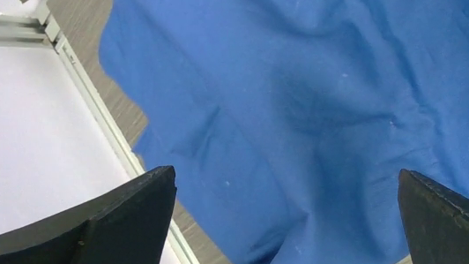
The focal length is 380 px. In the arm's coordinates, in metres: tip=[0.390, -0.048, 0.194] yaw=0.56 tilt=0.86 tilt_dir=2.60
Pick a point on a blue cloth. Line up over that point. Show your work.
Blue cloth: pixel (334, 51)
Spot straight below the gripper: (380, 133)
Gap right in the picture ≈ -0.032 m
Gap up in the picture ≈ 0.058 m
Picture right, in the arm's axes = (cos(yaw), sin(yaw)) = (cos(0.56), sin(0.56)) = (0.847, 0.531)
Picture up, in the arm's axes = (-sin(yaw), cos(yaw)) = (-0.531, 0.847)
Move = gap right × picture right + gap up × picture up = -0.032 × (0.847, 0.531) + 0.058 × (-0.531, 0.847) = (-0.058, 0.032) m
Target = tip + move = (0.390, -0.048) + (-0.058, 0.032) = (0.332, -0.016) m
Length of the move = √((-0.058)² + 0.032²) = 0.066 m
Lined up to begin with (within 0.02 m)? 0.066 ≥ 0.02, so no
